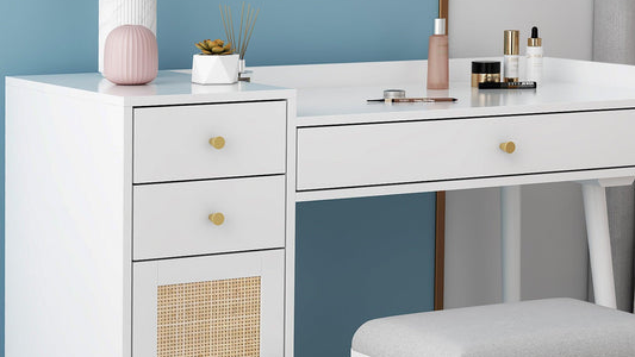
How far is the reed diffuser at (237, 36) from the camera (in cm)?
273.2
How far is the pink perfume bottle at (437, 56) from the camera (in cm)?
274.8
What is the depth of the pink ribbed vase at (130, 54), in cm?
231.2
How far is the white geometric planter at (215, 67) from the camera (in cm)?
232.0
